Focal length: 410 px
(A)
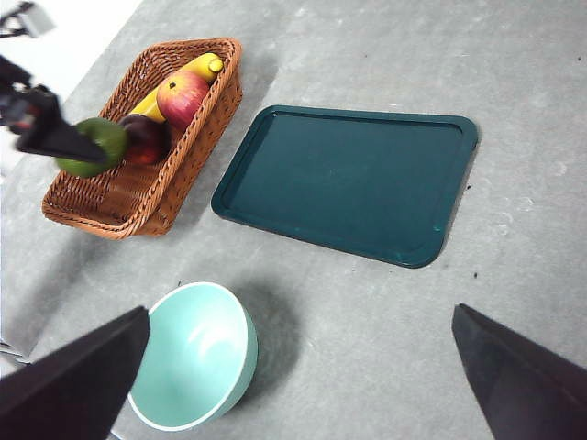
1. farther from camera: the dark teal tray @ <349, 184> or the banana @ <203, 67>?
the banana
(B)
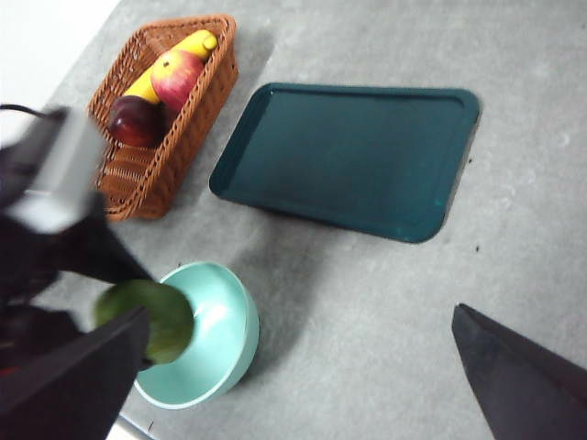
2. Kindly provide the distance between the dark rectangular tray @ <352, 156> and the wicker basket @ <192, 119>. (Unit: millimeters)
200 millimetres
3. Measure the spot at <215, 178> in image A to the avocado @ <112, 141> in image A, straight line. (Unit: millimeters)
122 millimetres
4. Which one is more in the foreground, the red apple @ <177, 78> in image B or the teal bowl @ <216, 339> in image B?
the teal bowl
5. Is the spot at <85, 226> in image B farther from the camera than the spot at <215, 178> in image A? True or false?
false
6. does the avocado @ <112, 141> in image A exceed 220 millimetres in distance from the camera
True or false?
true
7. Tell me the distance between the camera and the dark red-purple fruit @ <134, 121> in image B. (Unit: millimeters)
496 millimetres
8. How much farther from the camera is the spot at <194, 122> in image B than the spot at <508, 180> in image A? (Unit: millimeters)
129 millimetres
